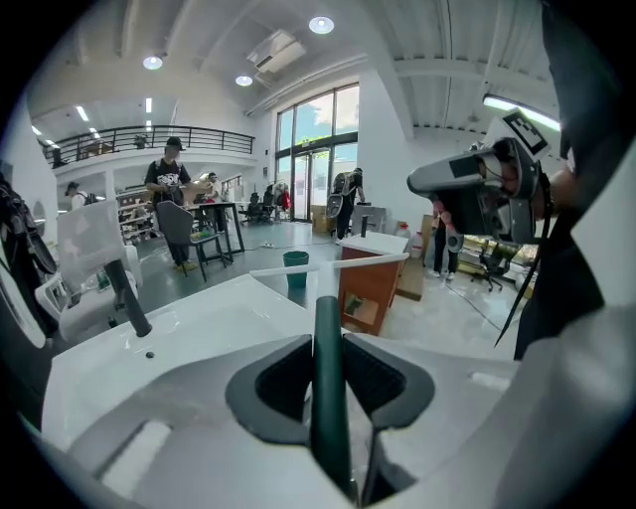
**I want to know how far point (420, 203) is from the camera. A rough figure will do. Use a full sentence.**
In this image, the depth of point (420, 203) is roughly 2.7 m.

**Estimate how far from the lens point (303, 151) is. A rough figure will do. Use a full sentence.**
Seen from the camera, point (303, 151) lies at a depth of 4.1 m.

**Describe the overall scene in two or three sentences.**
This is a bright, white-walled workspace with a high ceiling, tall windows and a railed upper level. Several people are standing around among chairs, tables and other furniture. In the foreground, a gripper holds a dark green rod-like object above a white surface.

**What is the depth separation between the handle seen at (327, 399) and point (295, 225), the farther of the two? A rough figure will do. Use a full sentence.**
With the handle seen at (327, 399) set to zero depth, point (295, 225) sits at 4.5 m.

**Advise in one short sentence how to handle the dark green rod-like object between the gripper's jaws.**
Keep a steady, centred grip on it and move slowly so that it doesn't slip or twist.

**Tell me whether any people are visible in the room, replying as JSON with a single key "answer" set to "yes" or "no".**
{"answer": "yes"}

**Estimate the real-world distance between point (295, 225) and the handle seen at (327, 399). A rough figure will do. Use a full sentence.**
The actual distance between point (295, 225) and the handle seen at (327, 399) is close to 4.7 m.

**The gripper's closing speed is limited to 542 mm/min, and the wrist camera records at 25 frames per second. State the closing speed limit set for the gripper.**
The gripper's closing speed is limited to 542 mm/min.

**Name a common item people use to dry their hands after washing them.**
A towel

